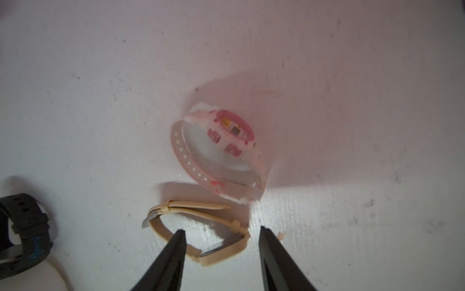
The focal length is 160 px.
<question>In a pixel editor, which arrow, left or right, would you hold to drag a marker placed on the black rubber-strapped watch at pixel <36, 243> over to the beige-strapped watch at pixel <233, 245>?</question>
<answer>right</answer>
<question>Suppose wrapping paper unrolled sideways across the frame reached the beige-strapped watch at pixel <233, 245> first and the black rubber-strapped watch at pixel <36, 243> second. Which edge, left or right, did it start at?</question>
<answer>right</answer>
